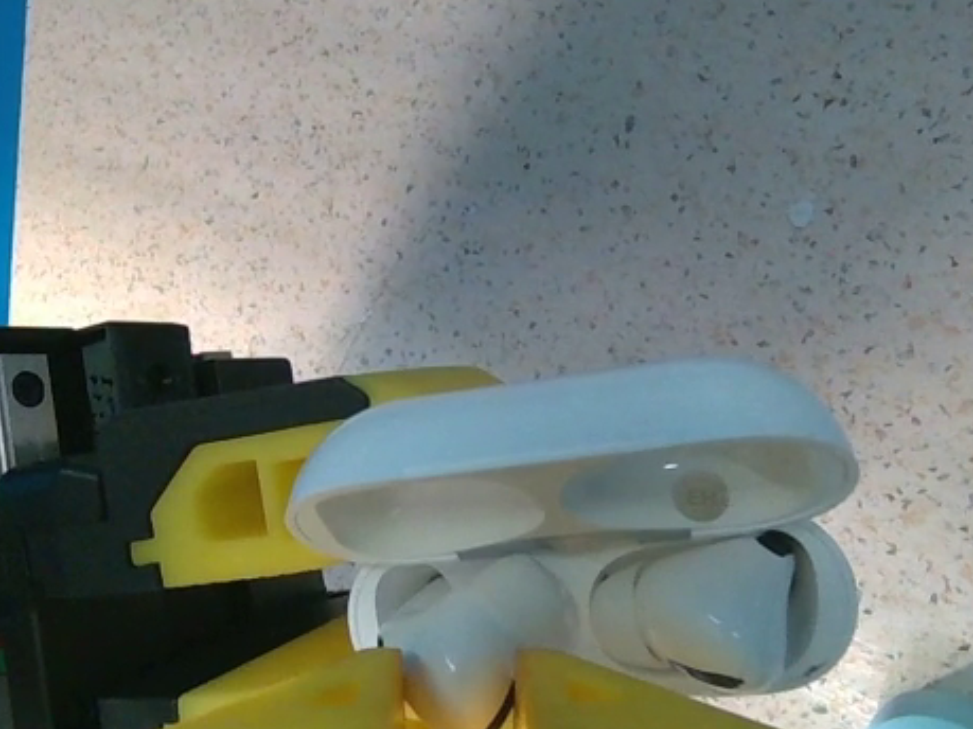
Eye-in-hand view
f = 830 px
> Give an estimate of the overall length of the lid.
about 5.6 cm
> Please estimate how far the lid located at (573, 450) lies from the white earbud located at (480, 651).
about 2.7 cm
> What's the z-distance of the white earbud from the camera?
about 9.1 cm
